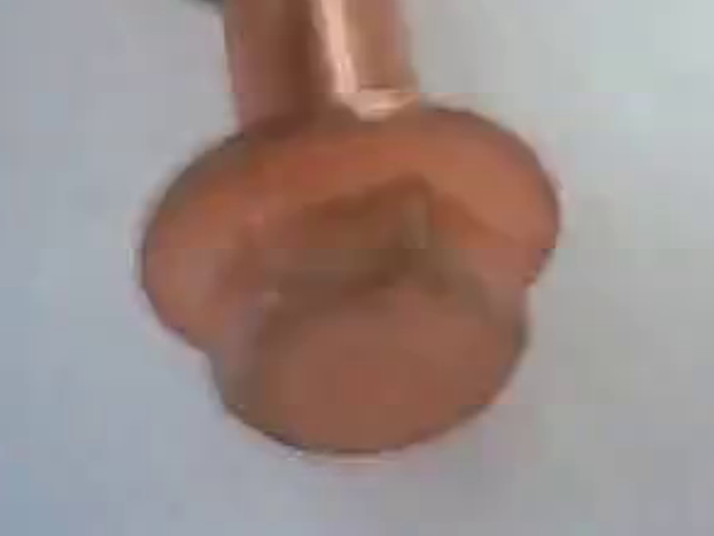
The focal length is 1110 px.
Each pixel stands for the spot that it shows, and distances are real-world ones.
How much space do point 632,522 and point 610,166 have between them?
73 millimetres

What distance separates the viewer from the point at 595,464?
178 mm

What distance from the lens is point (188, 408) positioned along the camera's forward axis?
6.65 inches

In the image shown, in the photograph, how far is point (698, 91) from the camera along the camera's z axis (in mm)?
133

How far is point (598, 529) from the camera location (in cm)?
18.9

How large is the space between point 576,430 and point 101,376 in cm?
7.2

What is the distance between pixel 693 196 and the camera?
143 millimetres

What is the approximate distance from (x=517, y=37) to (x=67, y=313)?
0.241 ft

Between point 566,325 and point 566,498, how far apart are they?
39mm

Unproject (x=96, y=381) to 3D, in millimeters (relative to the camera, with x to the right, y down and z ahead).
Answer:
(-38, 16, 165)

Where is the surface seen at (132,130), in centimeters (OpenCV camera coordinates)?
(-2.8, -1.7, 13.6)

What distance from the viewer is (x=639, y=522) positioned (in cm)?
18.8

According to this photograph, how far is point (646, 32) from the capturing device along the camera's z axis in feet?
0.418

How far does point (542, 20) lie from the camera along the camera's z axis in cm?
12.6

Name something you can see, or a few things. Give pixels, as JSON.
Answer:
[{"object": "copper bolt", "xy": [344, 247]}]
